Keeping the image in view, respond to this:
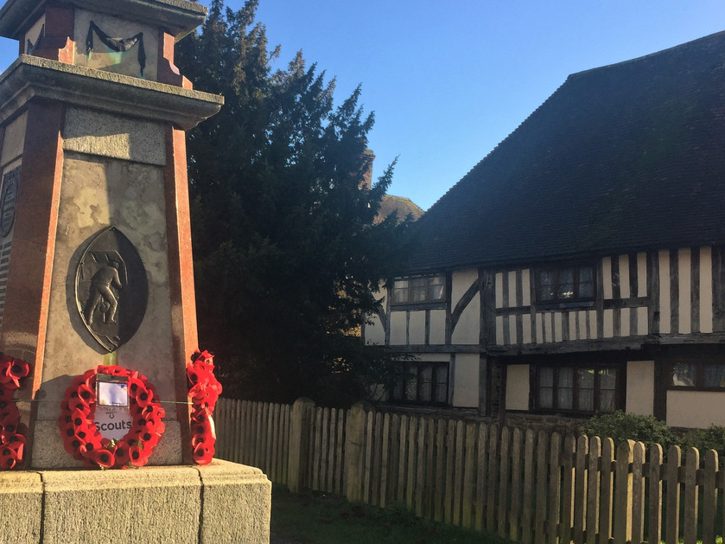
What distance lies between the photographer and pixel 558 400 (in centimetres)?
1936

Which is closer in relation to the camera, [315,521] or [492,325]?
[315,521]

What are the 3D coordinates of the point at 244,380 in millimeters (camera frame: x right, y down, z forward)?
(-2224, 2062, 14378)

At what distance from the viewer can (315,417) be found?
10775 mm

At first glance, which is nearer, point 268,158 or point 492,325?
point 268,158

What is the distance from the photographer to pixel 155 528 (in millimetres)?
4148

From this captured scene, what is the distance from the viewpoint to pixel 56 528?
3.86m

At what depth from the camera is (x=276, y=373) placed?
14.0m

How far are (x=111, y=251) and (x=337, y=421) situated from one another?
6735 millimetres

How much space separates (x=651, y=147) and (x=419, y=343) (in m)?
8.12

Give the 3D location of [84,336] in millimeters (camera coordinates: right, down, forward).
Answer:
(-1628, 380, 4447)

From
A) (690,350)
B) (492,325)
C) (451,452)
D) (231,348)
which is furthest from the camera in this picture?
(492,325)

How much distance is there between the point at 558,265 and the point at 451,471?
11256mm

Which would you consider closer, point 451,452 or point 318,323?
point 451,452

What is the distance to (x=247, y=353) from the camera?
13.6 metres

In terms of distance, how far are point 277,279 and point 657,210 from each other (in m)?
9.47

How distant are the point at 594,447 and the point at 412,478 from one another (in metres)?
2.70

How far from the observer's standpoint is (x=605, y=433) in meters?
14.1

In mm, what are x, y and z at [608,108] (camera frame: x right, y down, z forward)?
(7072, -4681, 22182)

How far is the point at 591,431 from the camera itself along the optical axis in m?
14.4

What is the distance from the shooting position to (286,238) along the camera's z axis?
44.4 ft

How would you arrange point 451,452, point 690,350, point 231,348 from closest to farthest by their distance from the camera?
point 451,452, point 231,348, point 690,350

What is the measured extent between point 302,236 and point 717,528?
7.68m
